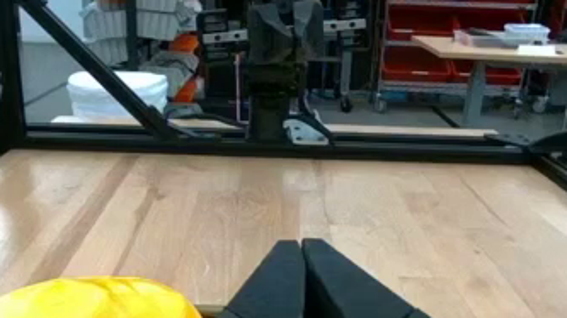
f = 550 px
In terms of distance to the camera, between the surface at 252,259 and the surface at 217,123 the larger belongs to the surface at 217,123.
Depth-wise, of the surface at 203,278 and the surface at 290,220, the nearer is the surface at 203,278.
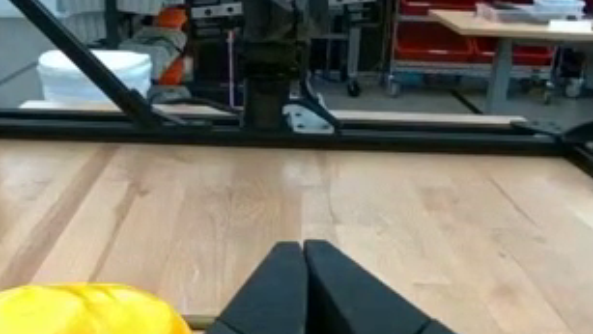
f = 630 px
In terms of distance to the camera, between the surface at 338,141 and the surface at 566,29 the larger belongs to the surface at 566,29.
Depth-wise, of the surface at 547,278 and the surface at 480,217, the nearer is the surface at 547,278.
